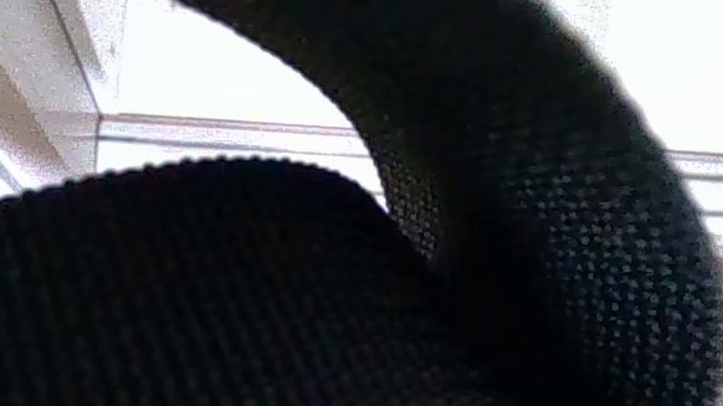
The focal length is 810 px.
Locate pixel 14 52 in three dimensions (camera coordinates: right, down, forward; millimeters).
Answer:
(-213, -92, 490)

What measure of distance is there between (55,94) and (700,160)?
69.3 cm

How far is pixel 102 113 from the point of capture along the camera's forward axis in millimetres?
815

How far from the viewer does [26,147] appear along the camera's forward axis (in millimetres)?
568

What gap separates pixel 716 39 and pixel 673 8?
61mm

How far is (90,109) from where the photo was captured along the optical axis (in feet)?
2.503

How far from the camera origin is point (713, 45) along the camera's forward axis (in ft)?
3.236

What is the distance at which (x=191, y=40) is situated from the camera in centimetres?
87.4

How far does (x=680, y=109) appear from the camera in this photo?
95.6 centimetres

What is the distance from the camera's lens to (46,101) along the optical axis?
0.581m

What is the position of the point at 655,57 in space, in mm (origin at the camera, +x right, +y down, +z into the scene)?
(333, -163, 967)

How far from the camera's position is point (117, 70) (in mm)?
813

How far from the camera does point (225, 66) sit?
877mm

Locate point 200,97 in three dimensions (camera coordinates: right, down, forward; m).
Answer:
(-0.172, -0.111, 0.864)
